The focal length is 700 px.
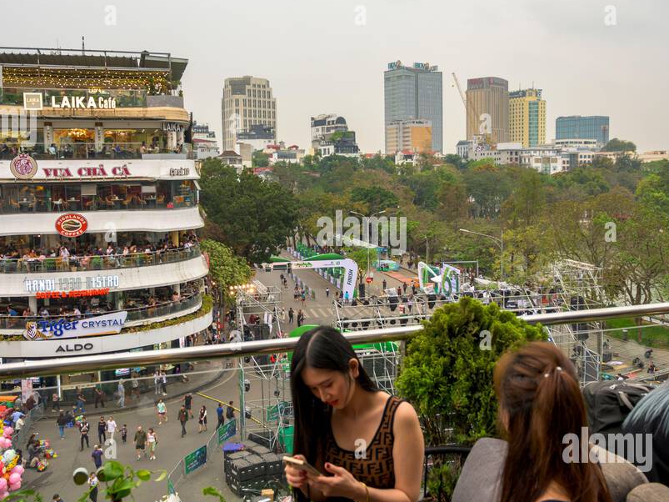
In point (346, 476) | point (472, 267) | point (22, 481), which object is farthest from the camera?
point (472, 267)

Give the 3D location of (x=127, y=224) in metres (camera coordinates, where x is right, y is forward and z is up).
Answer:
(-11.76, 40.21, 1.48)

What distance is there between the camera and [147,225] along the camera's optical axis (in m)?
40.4

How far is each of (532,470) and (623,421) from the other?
1167 mm

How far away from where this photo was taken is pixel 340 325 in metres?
26.6

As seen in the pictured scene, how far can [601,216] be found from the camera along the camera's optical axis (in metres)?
39.9

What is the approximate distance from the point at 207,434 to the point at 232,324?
4502cm

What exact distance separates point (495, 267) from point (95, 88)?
28.0 meters

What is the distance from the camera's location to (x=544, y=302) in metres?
37.6

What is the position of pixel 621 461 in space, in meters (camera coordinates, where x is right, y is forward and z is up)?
(0.92, 2.17, -0.67)

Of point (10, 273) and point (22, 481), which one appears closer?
point (22, 481)

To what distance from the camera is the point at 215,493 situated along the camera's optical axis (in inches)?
106

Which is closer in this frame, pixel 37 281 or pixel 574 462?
pixel 574 462

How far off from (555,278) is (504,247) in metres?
9.72

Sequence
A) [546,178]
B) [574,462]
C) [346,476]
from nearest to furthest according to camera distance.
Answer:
[574,462], [346,476], [546,178]

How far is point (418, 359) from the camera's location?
301 centimetres

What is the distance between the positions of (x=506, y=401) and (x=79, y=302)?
41.0 metres

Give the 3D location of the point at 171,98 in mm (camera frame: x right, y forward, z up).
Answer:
(-10101, 43894, 9414)

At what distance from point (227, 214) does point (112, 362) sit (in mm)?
51380

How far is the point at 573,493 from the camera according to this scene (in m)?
1.58

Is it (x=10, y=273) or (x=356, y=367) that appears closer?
(x=356, y=367)

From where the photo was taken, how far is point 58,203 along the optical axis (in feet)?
129

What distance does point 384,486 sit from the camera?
2187 millimetres
